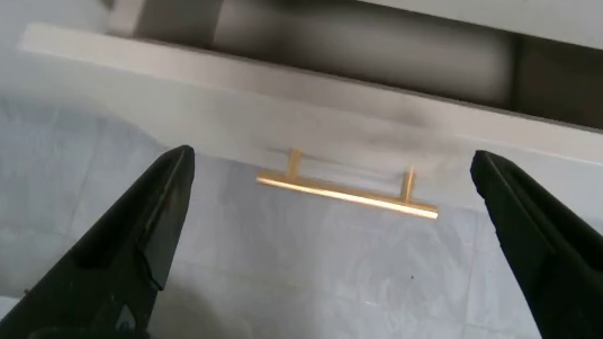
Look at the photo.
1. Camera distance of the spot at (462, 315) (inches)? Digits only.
26.7
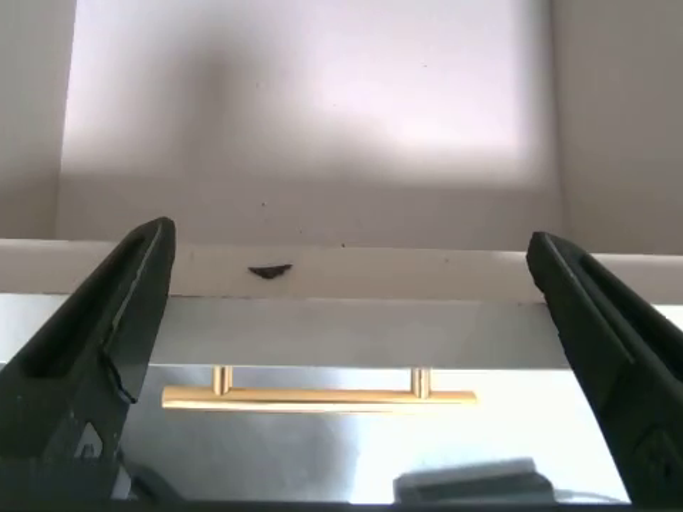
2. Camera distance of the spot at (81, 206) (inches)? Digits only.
11.2
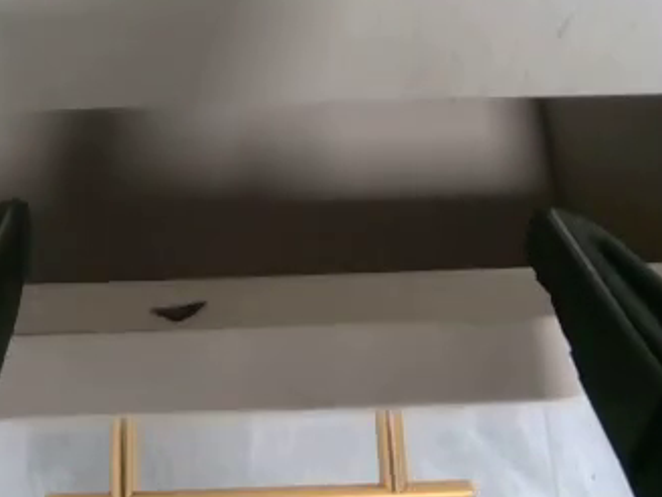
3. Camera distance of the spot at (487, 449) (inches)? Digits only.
26.2
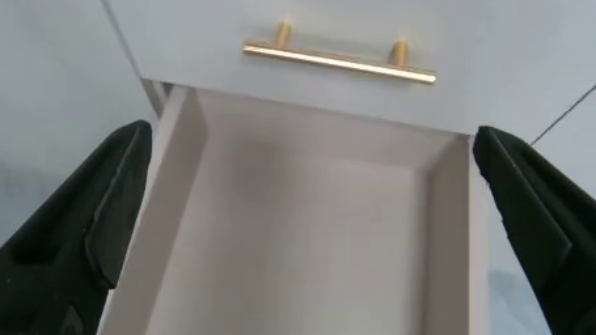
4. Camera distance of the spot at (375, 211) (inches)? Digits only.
22.6
